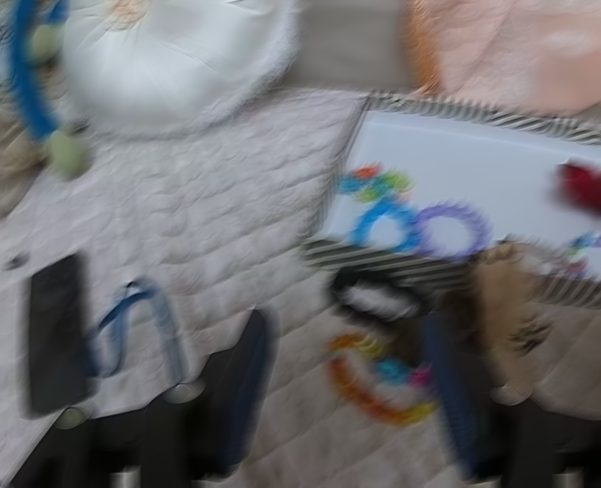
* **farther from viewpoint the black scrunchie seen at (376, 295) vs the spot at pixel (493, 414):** The black scrunchie seen at (376, 295).
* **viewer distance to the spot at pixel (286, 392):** 0.244 meters.
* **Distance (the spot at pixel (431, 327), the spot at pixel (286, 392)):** 0.162 meters.
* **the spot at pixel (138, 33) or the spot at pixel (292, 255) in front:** The spot at pixel (292, 255).
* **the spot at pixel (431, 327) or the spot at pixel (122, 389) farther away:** The spot at pixel (122, 389).
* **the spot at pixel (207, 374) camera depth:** 0.089 meters.
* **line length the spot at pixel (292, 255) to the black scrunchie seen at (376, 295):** 0.081 meters.
